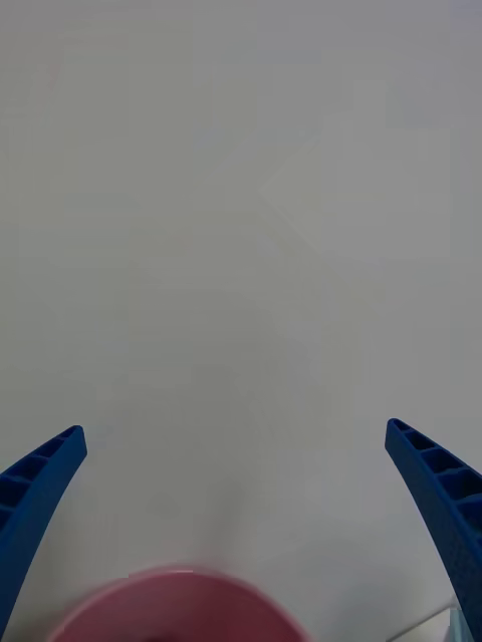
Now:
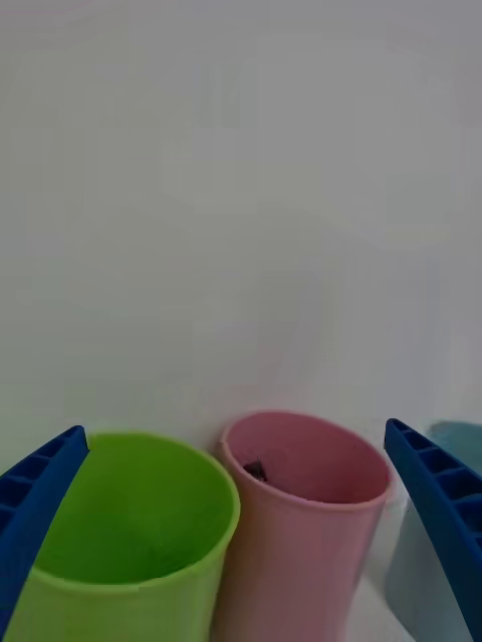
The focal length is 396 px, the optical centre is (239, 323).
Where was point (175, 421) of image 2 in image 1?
out of view
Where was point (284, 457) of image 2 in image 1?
out of view
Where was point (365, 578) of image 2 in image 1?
out of view
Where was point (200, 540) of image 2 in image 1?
out of view
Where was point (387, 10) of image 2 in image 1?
out of view
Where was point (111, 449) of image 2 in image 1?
out of view
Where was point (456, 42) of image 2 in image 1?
out of view
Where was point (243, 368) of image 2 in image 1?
[86, 515]
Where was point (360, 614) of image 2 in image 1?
out of view
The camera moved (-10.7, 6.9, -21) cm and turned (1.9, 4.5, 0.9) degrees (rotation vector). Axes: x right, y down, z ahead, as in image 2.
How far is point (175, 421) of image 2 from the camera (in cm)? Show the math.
In image 1: out of view, so can't triangulate
Estimated depth ≈ 39.5 cm
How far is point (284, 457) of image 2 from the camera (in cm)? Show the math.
In image 1: out of view, so can't triangulate
Estimated depth ≈ 45.8 cm
